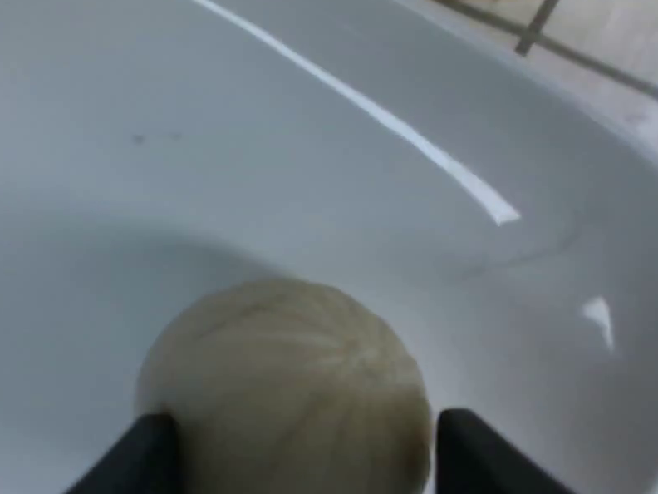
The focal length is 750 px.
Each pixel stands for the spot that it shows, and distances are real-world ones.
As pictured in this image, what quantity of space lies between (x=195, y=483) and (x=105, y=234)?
0.219 ft

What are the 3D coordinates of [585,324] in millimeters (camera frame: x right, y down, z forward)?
(49, 15, 151)

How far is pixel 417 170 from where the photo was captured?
5.88 inches

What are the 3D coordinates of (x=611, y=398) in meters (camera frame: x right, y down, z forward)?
(0.055, 0.030, 0.152)

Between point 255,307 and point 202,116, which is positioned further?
point 202,116

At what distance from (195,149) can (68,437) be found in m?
0.068

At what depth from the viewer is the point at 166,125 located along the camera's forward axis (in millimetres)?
152

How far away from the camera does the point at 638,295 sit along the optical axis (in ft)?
0.496

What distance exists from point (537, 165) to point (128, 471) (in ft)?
0.316

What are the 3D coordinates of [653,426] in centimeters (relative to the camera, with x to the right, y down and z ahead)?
(6.3, 3.5, 15.3)

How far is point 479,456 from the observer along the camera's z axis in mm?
96

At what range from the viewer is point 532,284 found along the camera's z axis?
0.494ft

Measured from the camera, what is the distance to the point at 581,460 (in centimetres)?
15.3

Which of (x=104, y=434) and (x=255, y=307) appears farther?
(x=104, y=434)

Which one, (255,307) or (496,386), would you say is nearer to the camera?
(255,307)

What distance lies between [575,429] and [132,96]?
4.35 inches

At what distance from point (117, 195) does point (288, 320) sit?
0.199 feet

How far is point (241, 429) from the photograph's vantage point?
10.5 centimetres

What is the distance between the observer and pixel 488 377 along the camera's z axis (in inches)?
5.93

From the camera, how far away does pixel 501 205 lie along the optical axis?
0.149 metres

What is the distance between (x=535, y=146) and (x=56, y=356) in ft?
0.351
